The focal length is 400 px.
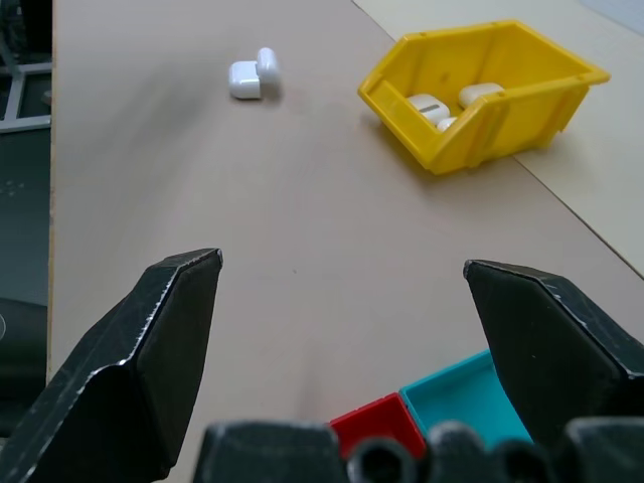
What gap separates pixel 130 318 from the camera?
0.06 meters

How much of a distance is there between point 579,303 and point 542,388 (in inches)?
0.67

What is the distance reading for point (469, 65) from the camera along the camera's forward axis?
1.236 ft

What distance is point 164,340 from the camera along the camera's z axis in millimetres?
64

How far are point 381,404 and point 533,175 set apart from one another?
0.816 ft

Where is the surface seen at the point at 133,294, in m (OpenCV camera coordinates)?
(-0.032, 0.009, 0.068)

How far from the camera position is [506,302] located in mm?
84

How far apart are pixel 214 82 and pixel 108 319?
391 mm

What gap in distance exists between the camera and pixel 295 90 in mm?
403

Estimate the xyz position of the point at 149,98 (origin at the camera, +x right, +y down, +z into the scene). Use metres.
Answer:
(-0.163, -0.139, 0.383)

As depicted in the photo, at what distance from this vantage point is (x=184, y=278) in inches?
2.92

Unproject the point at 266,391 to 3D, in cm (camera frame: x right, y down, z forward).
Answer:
(-2.6, 7.9, 20.6)

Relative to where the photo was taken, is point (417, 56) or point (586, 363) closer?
point (586, 363)

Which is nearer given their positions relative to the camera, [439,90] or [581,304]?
[581,304]

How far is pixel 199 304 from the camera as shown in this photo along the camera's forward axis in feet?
0.27

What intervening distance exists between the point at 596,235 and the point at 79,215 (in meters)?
0.38

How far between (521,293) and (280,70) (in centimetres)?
40.4

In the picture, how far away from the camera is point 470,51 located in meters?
0.37

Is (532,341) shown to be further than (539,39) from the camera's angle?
No

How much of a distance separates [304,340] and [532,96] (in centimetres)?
24.0

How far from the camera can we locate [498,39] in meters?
0.37
